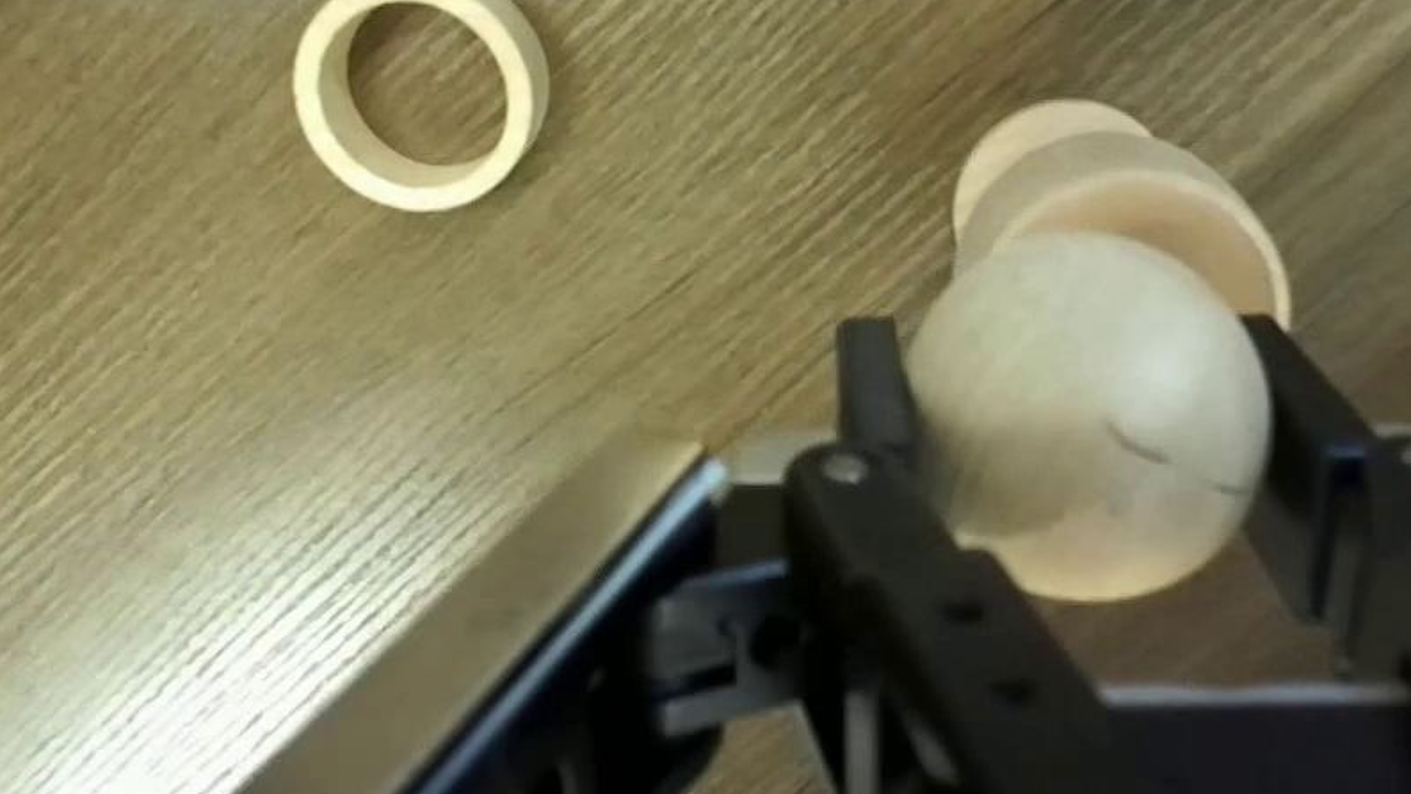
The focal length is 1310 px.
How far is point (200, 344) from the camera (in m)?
0.255
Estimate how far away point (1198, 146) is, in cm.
24.0
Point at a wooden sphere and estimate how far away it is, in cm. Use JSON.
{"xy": [1084, 369], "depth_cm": 14.0}
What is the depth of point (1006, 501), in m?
0.142
